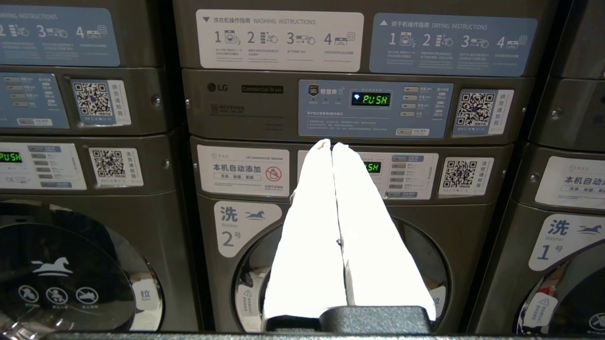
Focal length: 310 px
Point (29, 44) is how far from the camera, in cm? Leave out the unit.
55.0
The lit display seen at (370, 99) nearer to the lens than point (50, 242)? Return a boolean.
true
does point (289, 59) sit closer to the lens than point (289, 188) does
Return a boolean.
true
Which is the closer of the two, point (435, 268) or point (459, 60)?
point (459, 60)
Please tell me the depth of point (582, 74) as seen from the camera. Use cm. Leave out the unit.
55.5
What distance is there between the lit display seen at (370, 99) and point (29, 44), in cm? Leave out the unit.
61.6
Measure how far point (50, 242) and point (582, 74) are from each other. Use cm. Leave out the unit.
117.3
